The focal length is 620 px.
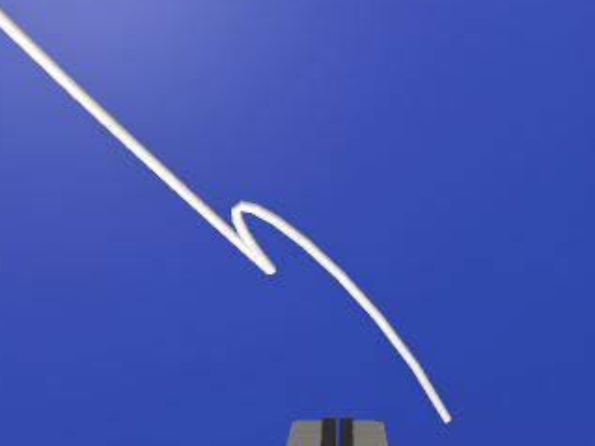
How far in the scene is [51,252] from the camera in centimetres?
23.6

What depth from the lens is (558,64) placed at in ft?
0.69

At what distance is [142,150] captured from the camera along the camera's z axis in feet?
0.70

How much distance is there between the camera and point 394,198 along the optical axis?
0.24 m

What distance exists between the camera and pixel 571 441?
325mm

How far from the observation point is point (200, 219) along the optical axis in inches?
9.21

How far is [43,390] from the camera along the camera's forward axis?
0.27m

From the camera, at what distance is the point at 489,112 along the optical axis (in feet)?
0.72

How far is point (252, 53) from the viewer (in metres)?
0.20
